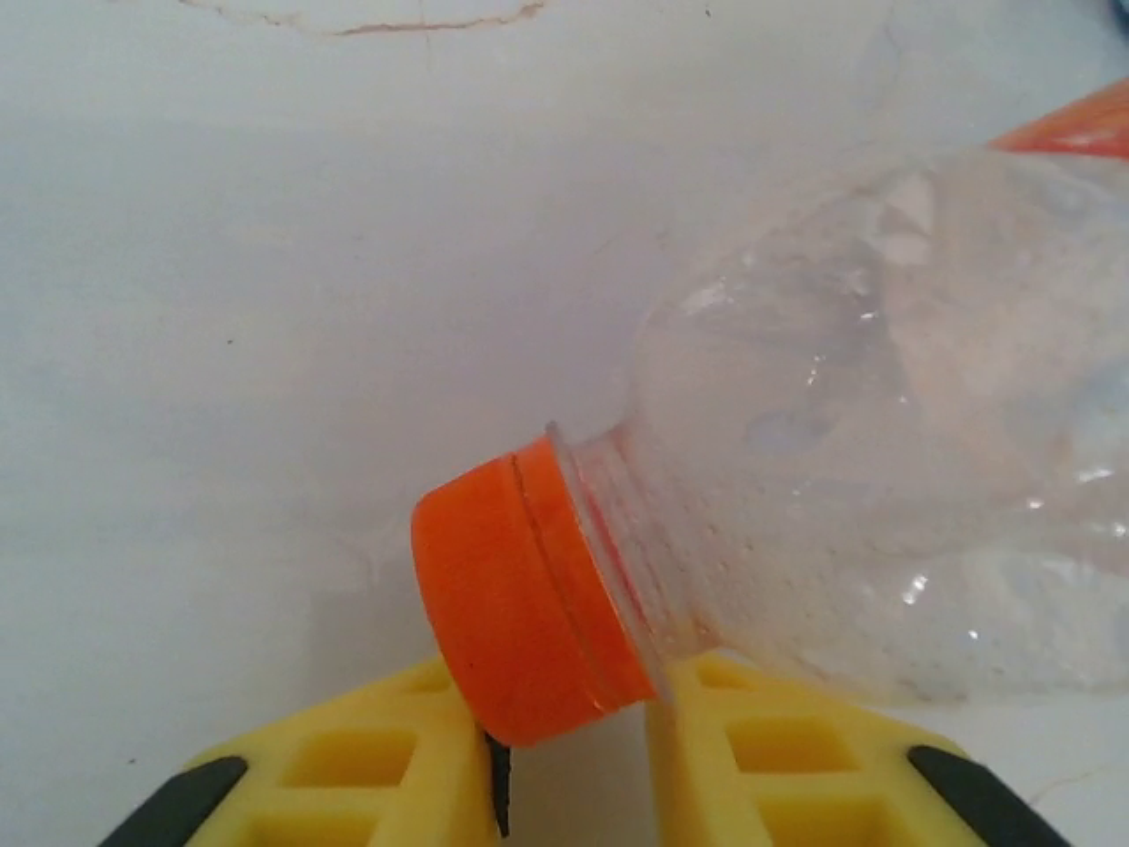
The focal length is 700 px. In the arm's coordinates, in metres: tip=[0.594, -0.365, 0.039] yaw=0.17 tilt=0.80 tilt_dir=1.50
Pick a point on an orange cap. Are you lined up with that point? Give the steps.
Orange cap: at (531, 592)
Going straight down, the gripper lands at: (577, 680)
Offset right in the image ≈ -0.013 m
Offset up in the image ≈ 0.009 m
Image right, in the arm's axes = (cos(yaw), sin(yaw)) = (cos(0.17), sin(0.17)) = (0.986, 0.169)
Image up, in the arm's axes = (-sin(yaw), cos(yaw)) = (-0.169, 0.986)
Move = offset right · image right + offset up · image up = -0.013 · (0.986, 0.169) + 0.009 · (-0.169, 0.986) = (-0.014, 0.007) m
Target = tip + move = (0.594, -0.365) + (-0.014, 0.007) = (0.580, -0.358) m
Distance to move = √((-0.014)² + 0.007²) = 0.016 m
Lined up (within 0.02 m)? 0.016 < 0.02, so yes
